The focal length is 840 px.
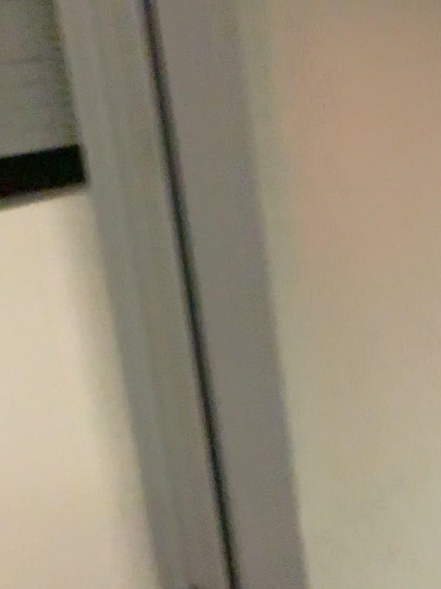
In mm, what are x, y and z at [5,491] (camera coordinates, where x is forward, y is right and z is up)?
(657, -170, -155)

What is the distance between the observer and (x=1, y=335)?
2.08ft

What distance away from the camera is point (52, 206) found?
65 centimetres

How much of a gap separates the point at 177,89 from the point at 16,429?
11.6 inches

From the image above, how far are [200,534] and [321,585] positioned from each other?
14.1 inches

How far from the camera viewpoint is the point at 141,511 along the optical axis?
685 mm

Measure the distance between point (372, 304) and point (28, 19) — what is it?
470 millimetres

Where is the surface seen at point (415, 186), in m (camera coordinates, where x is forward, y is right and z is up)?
(0.90, 0.21, 0.11)

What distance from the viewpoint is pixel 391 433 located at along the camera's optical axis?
95cm

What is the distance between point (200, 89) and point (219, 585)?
358 mm

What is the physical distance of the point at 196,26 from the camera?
0.53 m

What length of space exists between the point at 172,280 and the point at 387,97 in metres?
0.40

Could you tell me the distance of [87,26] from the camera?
0.55 metres

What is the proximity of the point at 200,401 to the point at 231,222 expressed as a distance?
13cm

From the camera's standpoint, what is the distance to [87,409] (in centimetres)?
69

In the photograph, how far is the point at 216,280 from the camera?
1.85 feet

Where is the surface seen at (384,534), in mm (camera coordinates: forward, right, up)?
(966, 186, -273)

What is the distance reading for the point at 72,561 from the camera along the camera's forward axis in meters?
0.70
